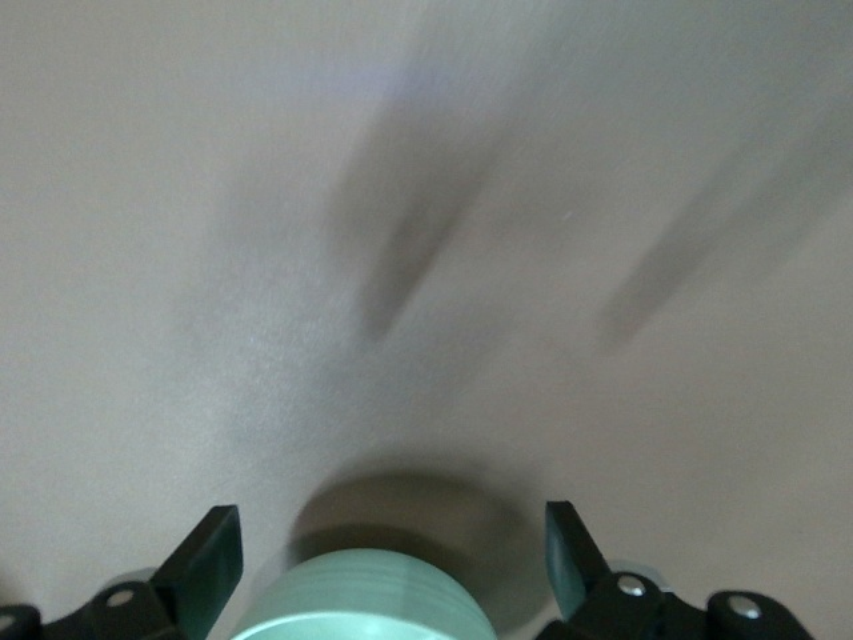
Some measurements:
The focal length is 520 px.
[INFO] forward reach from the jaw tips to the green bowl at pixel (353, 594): 4cm
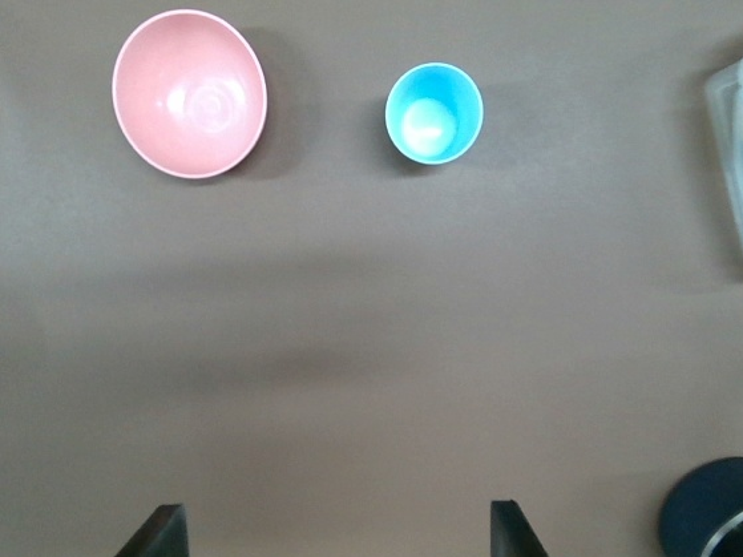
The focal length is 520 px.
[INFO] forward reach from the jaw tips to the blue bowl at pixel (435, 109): 34cm
